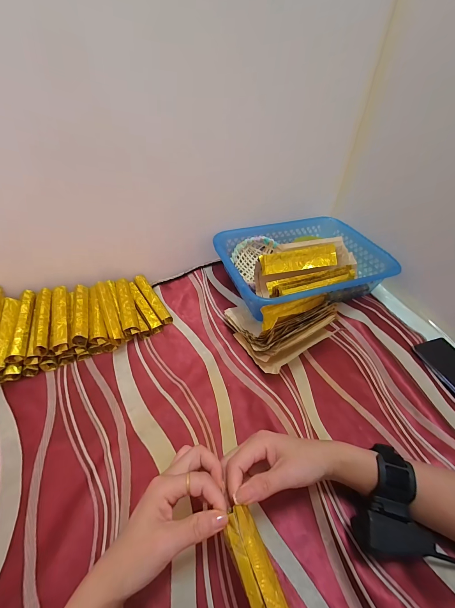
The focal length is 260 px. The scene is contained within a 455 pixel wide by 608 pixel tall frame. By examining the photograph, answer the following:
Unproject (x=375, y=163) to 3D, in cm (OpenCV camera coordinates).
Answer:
(31.6, -29.9, 54.7)

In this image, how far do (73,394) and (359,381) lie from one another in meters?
0.452

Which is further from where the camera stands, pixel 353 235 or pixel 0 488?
pixel 353 235

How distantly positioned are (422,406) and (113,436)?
17.52 inches

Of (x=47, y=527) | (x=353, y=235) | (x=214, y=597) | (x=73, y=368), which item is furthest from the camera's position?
(x=353, y=235)

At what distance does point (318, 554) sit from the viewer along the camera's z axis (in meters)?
0.276

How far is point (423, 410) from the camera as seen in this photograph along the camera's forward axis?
371mm

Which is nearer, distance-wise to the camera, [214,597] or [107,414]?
[214,597]

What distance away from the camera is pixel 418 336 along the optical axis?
475 mm

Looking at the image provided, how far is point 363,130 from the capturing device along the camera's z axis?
0.546m

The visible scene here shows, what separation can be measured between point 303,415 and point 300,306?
0.174 metres

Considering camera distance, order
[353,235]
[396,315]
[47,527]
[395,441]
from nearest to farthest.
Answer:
1. [47,527]
2. [395,441]
3. [396,315]
4. [353,235]

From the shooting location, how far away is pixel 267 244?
1.925 ft

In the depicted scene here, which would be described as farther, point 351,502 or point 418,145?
point 418,145

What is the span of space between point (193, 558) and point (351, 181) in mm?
730

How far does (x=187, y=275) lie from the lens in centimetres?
59.0

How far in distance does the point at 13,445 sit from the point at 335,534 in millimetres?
417

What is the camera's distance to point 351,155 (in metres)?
0.589

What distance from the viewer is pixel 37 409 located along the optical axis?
0.381 meters

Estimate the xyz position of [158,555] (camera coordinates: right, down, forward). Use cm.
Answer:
(-5.2, 19.1, 19.5)

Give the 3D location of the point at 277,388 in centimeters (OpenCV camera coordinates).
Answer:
(7.8, 13.2, 40.1)

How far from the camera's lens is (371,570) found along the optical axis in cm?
26.2

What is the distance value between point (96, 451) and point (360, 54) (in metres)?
0.829
